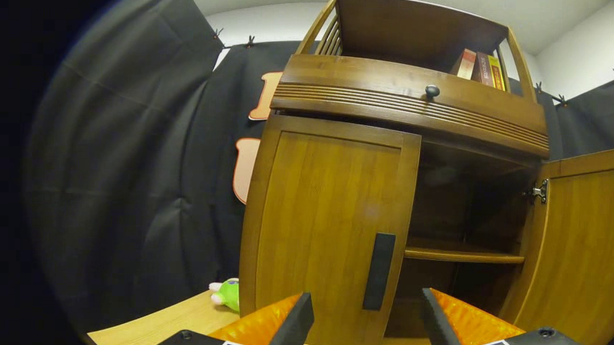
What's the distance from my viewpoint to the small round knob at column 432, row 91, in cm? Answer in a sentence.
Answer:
Measured from the camera, the small round knob at column 432, row 91 is 34.6 cm away.
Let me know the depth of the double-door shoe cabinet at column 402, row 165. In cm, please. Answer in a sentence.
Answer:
The camera sees the double-door shoe cabinet at column 402, row 165 at a depth of 36.5 cm.
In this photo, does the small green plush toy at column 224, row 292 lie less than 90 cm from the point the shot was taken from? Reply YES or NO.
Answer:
YES.
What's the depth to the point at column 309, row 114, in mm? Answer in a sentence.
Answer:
From the lens, the point at column 309, row 114 is about 420 mm away.
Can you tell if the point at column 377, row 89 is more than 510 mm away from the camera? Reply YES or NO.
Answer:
NO.
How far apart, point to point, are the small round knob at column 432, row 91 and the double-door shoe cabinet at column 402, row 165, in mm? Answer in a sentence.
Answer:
The straight-line distance between the small round knob at column 432, row 91 and the double-door shoe cabinet at column 402, row 165 is 168 mm.
